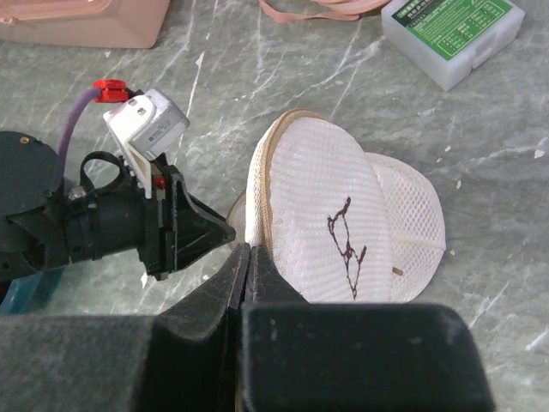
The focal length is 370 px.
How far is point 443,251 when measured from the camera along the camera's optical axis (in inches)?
14.09

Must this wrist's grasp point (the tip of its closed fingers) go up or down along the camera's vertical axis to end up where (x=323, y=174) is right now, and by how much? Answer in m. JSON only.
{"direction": "up", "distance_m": 0.035}

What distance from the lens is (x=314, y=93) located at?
1.451ft

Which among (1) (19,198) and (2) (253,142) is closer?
(1) (19,198)

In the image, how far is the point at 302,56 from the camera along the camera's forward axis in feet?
1.506

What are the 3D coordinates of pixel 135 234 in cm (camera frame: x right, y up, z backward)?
(-10.9, -2.3, -29.1)

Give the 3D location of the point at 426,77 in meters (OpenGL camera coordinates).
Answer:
(0.164, 0.138, -0.402)

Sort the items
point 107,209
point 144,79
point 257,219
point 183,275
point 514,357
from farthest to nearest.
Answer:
point 144,79
point 183,275
point 514,357
point 107,209
point 257,219

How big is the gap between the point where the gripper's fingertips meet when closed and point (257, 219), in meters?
0.013

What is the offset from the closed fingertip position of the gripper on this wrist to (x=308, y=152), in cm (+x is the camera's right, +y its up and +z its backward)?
(2.7, 4.6, -4.7)

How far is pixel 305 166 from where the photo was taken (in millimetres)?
191

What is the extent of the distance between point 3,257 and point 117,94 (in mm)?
137

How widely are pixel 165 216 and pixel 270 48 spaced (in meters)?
0.293

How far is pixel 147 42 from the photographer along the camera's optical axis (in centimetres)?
52.9

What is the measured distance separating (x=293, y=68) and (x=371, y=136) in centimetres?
13.4

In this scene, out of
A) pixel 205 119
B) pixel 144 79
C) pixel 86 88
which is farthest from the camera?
pixel 86 88

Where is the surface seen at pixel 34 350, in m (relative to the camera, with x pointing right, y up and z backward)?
(-0.020, -0.012, -0.031)

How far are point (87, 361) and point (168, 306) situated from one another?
443 millimetres

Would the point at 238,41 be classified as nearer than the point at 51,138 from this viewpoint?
Yes

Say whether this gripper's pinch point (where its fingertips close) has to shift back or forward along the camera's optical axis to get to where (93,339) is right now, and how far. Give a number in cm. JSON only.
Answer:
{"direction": "back", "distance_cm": 11.8}

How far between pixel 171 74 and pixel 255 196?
432 millimetres

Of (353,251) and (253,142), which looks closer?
(353,251)

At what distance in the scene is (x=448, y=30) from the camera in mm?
362

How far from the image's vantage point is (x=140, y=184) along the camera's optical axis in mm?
285

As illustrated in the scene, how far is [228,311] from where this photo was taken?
0.260ft

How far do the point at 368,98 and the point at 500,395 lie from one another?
12.31 inches

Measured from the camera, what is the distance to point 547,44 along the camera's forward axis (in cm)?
37.0
